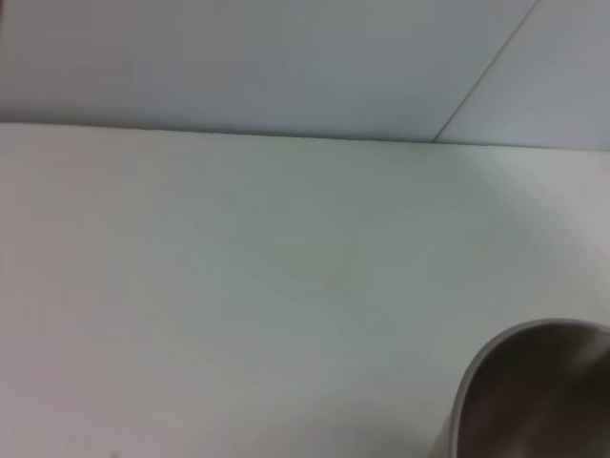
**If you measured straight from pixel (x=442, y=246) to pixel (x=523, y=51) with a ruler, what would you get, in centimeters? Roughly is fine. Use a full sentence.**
A straight line from pixel (x=442, y=246) to pixel (x=523, y=51) would be 21 cm long.

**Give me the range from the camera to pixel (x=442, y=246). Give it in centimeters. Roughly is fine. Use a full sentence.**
From where the picture was taken, pixel (x=442, y=246) is about 44 cm away.

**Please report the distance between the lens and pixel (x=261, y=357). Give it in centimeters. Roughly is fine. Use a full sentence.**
Pixel (x=261, y=357) is at a depth of 29 cm.

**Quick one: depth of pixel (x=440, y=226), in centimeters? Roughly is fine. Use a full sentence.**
Measured from the camera, pixel (x=440, y=226) is 46 cm away.

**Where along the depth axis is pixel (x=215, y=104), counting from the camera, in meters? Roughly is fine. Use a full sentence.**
Pixel (x=215, y=104) appears at a camera distance of 0.41 m.

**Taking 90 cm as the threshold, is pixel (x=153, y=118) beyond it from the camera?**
no

